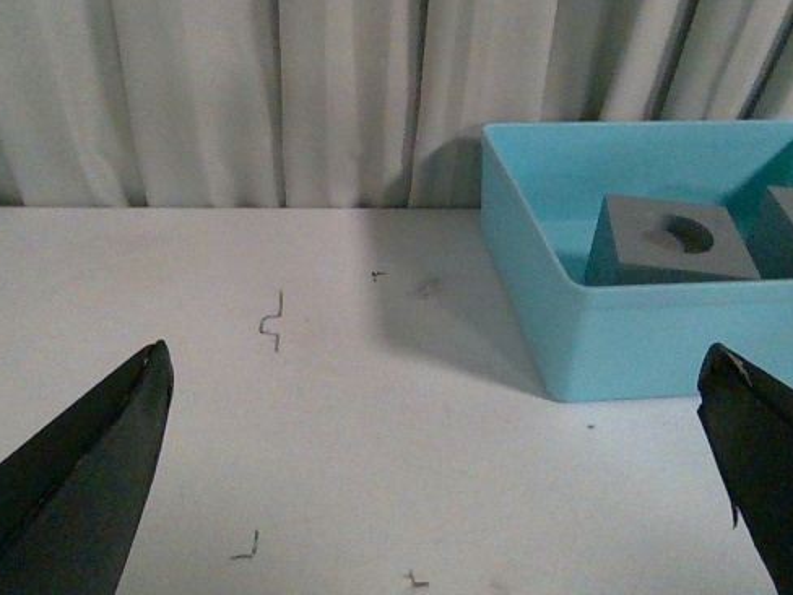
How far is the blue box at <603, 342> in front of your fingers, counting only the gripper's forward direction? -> approximately 0.227m
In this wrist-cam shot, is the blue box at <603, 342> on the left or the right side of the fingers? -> right
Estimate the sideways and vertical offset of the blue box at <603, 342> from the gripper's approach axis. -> 0.139m to the right and 0.197m down
